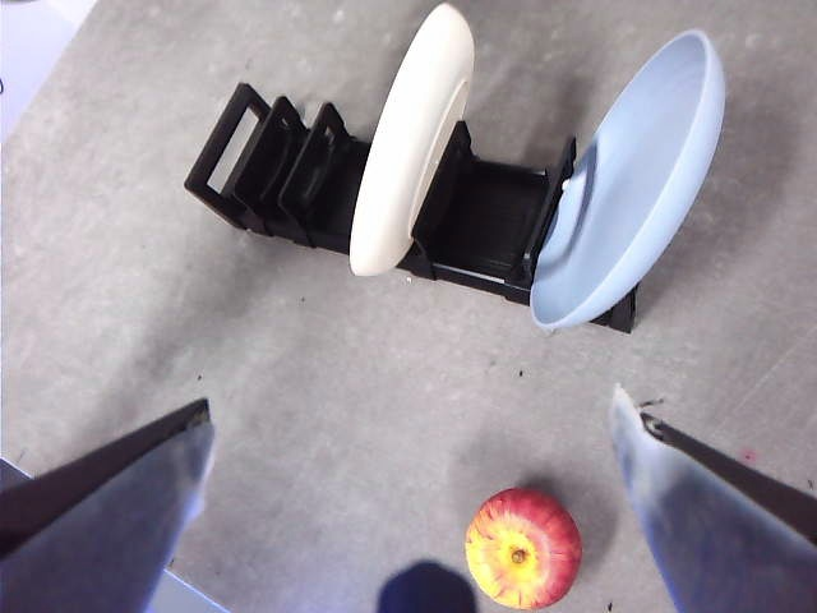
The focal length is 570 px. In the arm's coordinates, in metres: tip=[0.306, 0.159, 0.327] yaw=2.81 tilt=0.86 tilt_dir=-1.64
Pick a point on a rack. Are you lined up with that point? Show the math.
Rack: pixel (479, 224)
Going straight down, the gripper lands at: (534, 521)
Offset right in the image ≈ -0.032 m
Offset up in the image ≈ 0.245 m
Image right, in the arm's axes = (cos(yaw), sin(yaw)) = (cos(2.81), sin(2.81)) = (-0.946, 0.326)
Image up, in the arm's axes = (-sin(yaw), cos(yaw)) = (-0.326, -0.946)
Move = offset right * image right + offset up * image up = -0.032 * (-0.946, 0.326) + 0.245 * (-0.326, -0.946) = (-0.050, -0.242) m
Goal = tip + move = (0.306, 0.159) + (-0.050, -0.242) = (0.256, -0.083) m
Distance to move = sqrt((-0.050)^2 + (-0.242)^2) = 0.247 m
Lined up (within 0.02 m)? 0.247 >= 0.02, so no
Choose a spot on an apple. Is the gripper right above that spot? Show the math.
Apple: pixel (522, 547)
Going straight down, the gripper lands at: (534, 521)
Offset right in the image ≈ -0.008 m
Offset up in the image ≈ -0.013 m
Image right, in the arm's axes = (cos(yaw), sin(yaw)) = (cos(2.81), sin(2.81)) = (-0.946, 0.326)
Image up, in the arm's axes = (-sin(yaw), cos(yaw)) = (-0.326, -0.946)
Move = offset right * image right + offset up * image up = -0.008 * (-0.946, 0.326) + (-0.013) * (-0.326, -0.946) = (0.012, 0.010) m
Goal = tip + move = (0.306, 0.159) + (0.012, 0.010) = (0.318, 0.169) m
Distance to move = sqrt(0.012^2 + 0.010^2) = 0.016 m
Lined up (within 0.02 m)? 0.016 < 0.02, so yes
